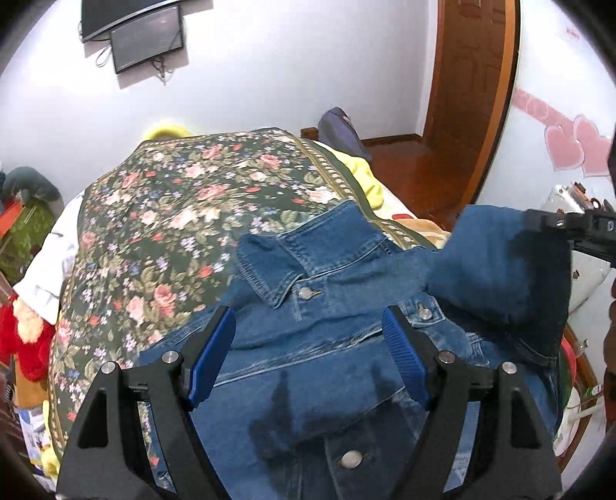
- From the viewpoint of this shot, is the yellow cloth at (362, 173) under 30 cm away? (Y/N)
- N
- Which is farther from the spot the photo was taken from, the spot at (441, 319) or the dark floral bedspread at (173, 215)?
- the dark floral bedspread at (173, 215)
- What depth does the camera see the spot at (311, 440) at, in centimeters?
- around 16.3 cm
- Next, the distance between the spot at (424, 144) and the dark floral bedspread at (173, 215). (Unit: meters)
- around 2.263 m
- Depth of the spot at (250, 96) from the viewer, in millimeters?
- around 1197 mm
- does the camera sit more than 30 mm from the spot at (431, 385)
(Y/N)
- Y
